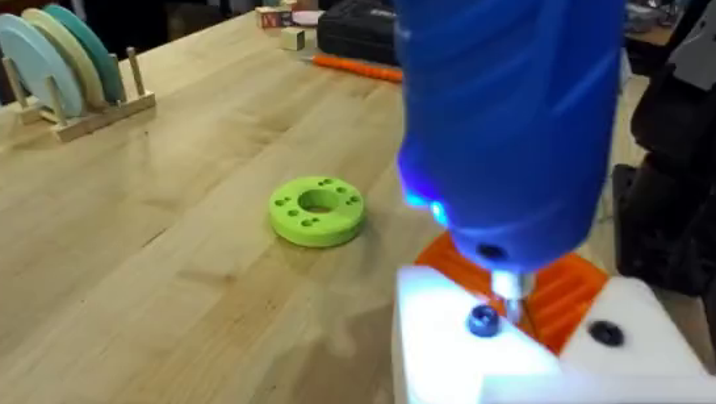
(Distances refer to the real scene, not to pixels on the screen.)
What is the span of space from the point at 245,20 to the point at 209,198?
0.596 m

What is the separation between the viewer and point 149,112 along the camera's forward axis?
1.977 feet

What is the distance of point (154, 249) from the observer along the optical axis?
0.406 meters

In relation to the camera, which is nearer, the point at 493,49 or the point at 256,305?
the point at 493,49

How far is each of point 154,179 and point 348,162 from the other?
201 mm

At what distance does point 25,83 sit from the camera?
543 mm

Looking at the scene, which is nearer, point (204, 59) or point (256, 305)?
point (256, 305)

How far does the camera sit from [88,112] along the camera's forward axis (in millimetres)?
555

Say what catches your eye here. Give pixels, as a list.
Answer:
- white holder (537, 366)
- screwdriver (513, 108)
- small screw (484, 319)

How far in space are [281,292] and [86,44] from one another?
365 mm

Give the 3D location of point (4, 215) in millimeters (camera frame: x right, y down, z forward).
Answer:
(-308, 12, 431)

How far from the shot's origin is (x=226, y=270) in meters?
0.391

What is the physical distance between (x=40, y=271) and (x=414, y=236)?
304mm

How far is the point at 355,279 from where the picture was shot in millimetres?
391

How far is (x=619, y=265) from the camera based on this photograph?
16.59 inches

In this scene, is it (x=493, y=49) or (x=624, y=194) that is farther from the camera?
(x=624, y=194)

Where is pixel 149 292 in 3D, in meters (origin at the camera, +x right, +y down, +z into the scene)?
(-0.157, 0.068, 0.367)

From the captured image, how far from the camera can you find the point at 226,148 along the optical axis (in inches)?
21.53
